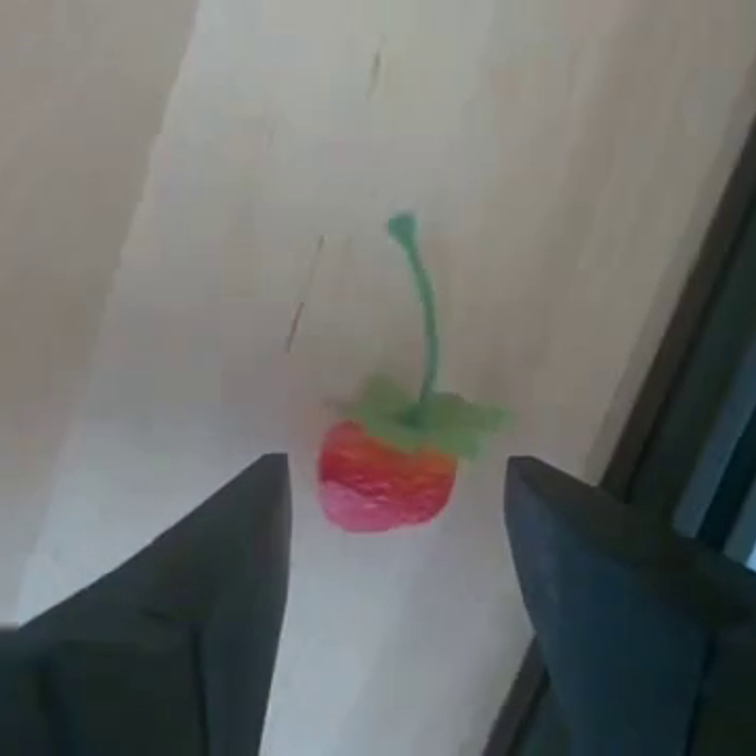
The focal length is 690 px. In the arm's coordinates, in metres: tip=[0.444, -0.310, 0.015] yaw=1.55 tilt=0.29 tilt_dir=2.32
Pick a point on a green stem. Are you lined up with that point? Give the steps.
Green stem: pixel (429, 328)
Where the gripper would land: (363, 469)
Gap right in the picture ≈ 0.014 m
Gap up in the picture ≈ 0.024 m
Picture right, in the arm's axes = (cos(yaw), sin(yaw)) = (cos(1.55), sin(1.55)) = (0.021, 1.000)
Picture up, in the arm's axes = (-sin(yaw), cos(yaw)) = (-1.000, 0.021)
Move = gap right * picture right + gap up * picture up = 0.014 * (0.021, 1.000) + 0.024 * (-1.000, 0.021) = (-0.024, 0.015) m
Target = tip + move = (0.444, -0.310) + (-0.024, 0.015) = (0.420, -0.295) m
Length of the move = sqrt((-0.024)^2 + 0.015^2) = 0.028 m
Lined up (within 0.02 m)? 0.028 >= 0.02, so no
